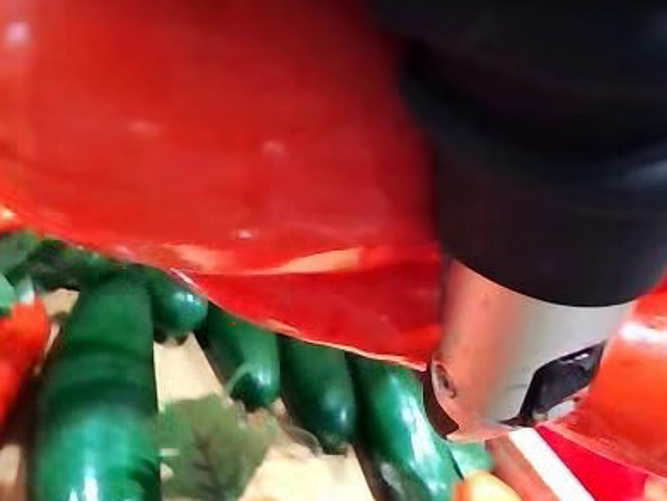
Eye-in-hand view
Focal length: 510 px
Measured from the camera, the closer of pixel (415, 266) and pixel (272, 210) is pixel (272, 210).
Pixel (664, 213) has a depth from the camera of 6.6 centimetres.
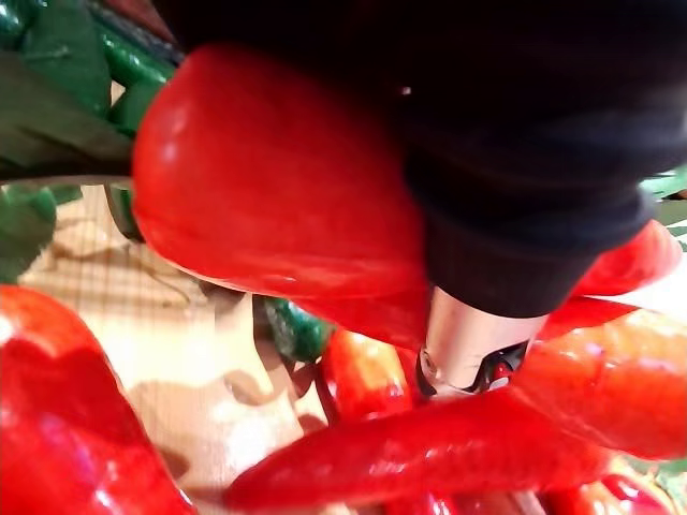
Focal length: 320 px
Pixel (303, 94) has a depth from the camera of 6.5 centimetres.
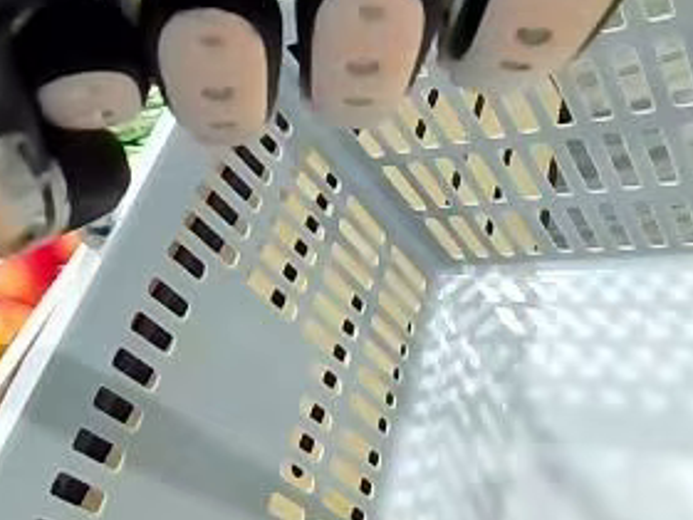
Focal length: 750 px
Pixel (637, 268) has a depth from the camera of 35.5 centimetres.
